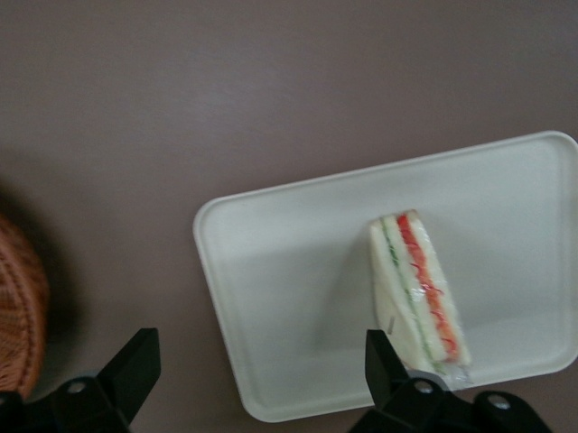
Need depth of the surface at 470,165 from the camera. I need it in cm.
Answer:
34.0 cm
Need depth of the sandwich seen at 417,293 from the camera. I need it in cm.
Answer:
29.7 cm
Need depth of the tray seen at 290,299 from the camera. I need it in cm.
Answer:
37.2 cm
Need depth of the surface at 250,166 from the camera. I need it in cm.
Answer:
33.9 cm
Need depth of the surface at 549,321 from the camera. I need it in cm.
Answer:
38.2 cm
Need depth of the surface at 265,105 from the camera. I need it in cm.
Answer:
32.7 cm
